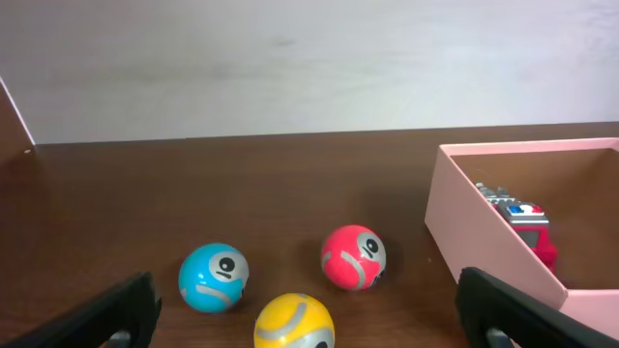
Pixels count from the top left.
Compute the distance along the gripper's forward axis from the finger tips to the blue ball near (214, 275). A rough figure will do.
0.12 metres
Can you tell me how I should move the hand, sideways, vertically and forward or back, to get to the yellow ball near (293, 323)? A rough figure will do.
left: 0.01 metres, then down: 0.11 metres, then forward: 0.07 metres
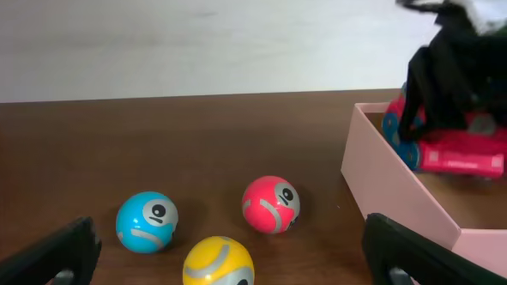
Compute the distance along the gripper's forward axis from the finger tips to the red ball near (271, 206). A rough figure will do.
0.14 metres
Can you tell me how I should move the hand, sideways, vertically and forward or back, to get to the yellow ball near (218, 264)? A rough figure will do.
left: 0.01 metres, then down: 0.11 metres, then forward: 0.07 metres
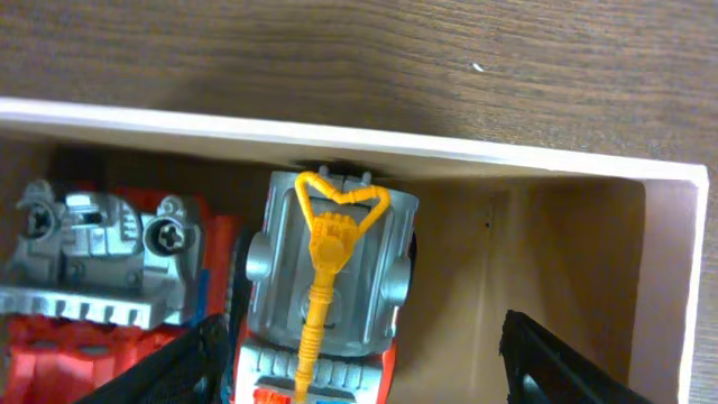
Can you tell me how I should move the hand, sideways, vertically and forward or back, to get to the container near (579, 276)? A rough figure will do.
right: 0.06 metres, then up: 0.01 metres, then forward: 0.01 metres
